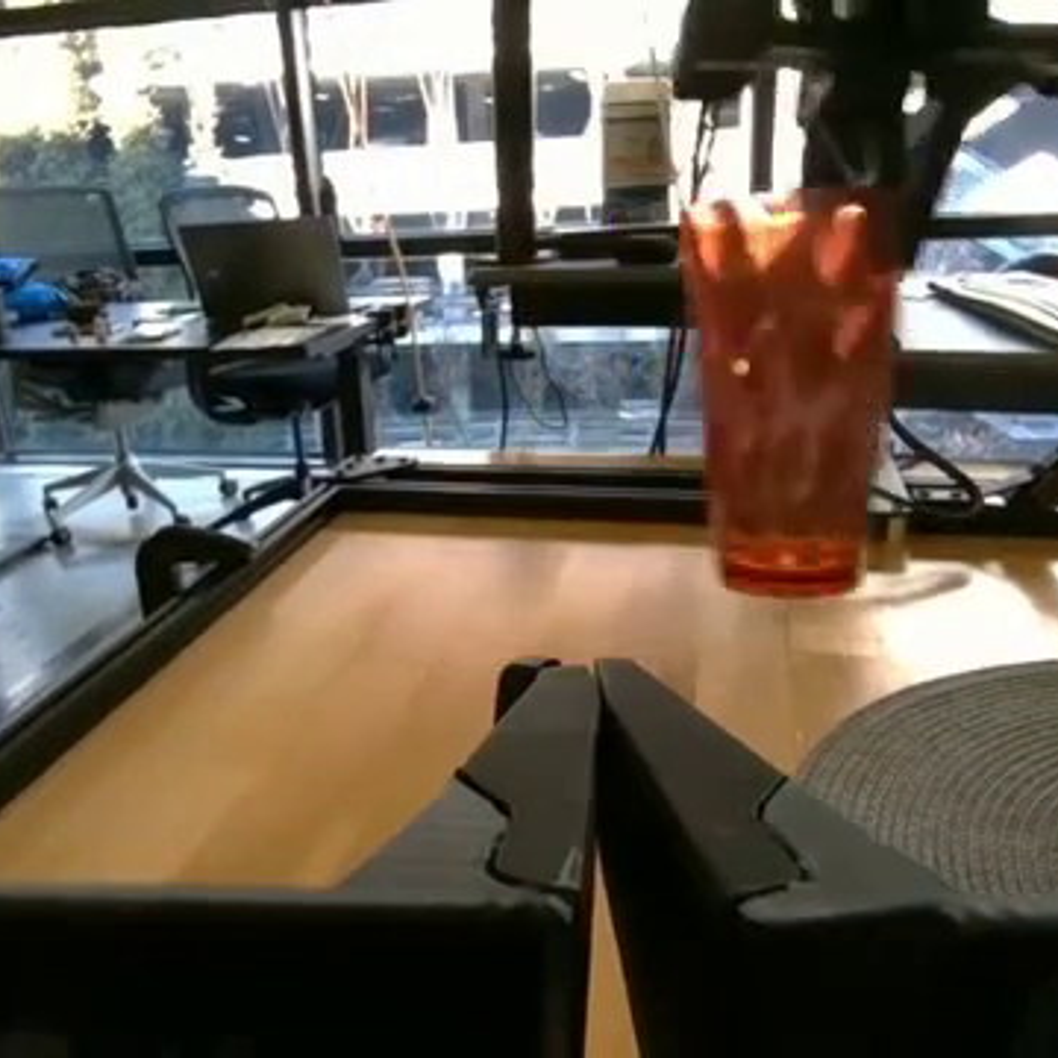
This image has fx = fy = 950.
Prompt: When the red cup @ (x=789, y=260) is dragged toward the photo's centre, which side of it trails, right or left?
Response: right

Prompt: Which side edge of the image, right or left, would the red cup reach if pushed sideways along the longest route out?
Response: left

